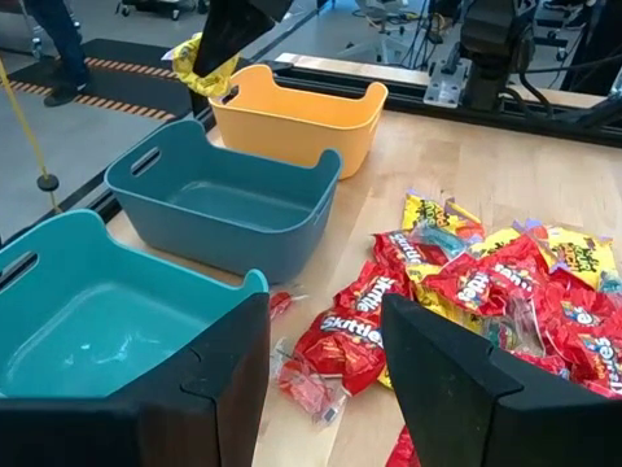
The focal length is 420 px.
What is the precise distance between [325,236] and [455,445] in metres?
0.373

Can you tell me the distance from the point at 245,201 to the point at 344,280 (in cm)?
15.4

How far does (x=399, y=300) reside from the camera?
0.330ft

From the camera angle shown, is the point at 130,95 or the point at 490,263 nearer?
the point at 490,263

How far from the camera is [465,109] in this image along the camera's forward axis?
0.632 m

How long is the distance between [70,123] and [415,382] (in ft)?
8.910

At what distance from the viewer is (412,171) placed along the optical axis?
537 mm

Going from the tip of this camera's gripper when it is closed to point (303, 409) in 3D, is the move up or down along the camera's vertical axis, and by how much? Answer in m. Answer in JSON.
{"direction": "down", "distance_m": 0.106}

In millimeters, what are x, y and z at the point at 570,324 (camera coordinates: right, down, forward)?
(204, 72, 335)

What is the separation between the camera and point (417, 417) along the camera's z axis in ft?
0.276

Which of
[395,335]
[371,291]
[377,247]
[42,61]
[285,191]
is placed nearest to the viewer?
[395,335]

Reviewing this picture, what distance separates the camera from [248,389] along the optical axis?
0.252 feet

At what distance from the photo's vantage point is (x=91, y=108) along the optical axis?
246.7 centimetres

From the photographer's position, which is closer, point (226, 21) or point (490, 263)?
point (226, 21)

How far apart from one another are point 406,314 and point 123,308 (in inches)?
12.88

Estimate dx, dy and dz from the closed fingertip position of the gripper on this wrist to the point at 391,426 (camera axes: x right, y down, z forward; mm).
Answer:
(50, 115, 184)

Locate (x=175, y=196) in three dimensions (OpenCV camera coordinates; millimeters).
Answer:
(-154, -42, 473)

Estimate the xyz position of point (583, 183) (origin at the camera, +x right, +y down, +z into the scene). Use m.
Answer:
(0.336, -0.061, 0.526)

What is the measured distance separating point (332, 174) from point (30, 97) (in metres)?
2.906

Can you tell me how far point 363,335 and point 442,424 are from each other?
25.1 centimetres

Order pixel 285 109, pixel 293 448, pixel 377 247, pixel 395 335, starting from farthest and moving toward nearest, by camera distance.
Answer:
pixel 285 109 > pixel 377 247 > pixel 293 448 > pixel 395 335

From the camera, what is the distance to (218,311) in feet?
1.097

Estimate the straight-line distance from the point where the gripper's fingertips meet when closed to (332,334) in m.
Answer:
0.222

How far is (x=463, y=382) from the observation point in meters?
0.067

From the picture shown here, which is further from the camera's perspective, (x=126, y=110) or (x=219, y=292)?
(x=126, y=110)

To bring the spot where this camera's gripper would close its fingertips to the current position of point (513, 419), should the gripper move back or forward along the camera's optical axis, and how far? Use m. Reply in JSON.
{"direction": "back", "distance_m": 0.055}

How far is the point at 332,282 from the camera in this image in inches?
15.53
